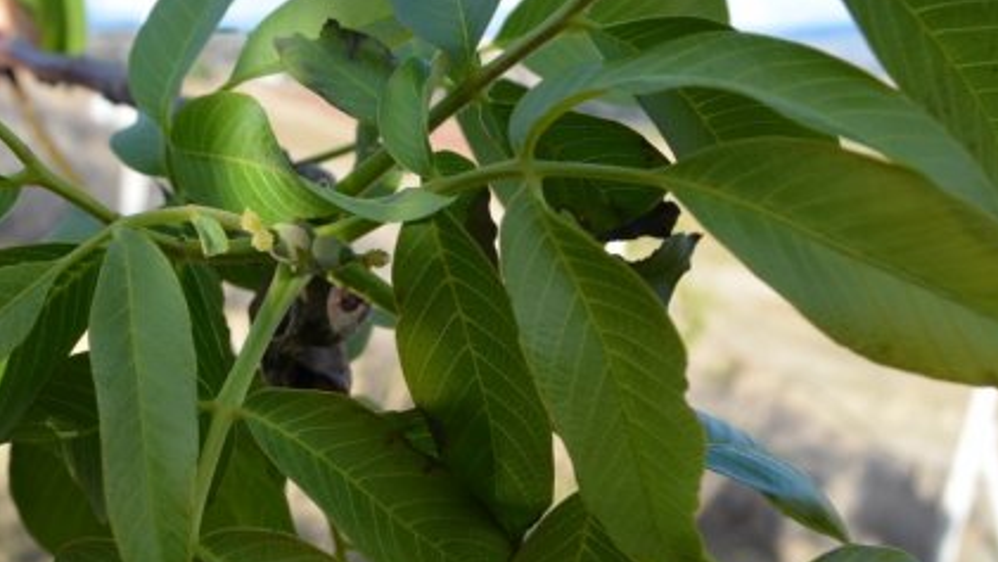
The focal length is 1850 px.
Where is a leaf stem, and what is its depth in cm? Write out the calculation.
Location: (242, 380)
Opposite edges: (193, 548), (288, 266)
Size in pixels = sqrt((288 - 193)^2 + (548 - 266)^2) = 298 px
Physical size ≈ 7.2 cm
Distance from the camera = focal length * physical size / size in pixels = 1850 * 7.2 / 298 = 44.7 cm
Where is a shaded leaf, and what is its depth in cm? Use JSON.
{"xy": [148, 428], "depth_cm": 40.4}
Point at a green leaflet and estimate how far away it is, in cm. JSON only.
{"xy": [776, 88], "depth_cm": 36.9}
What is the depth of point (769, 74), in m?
0.373
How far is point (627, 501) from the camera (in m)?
0.399
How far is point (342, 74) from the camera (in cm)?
47.7
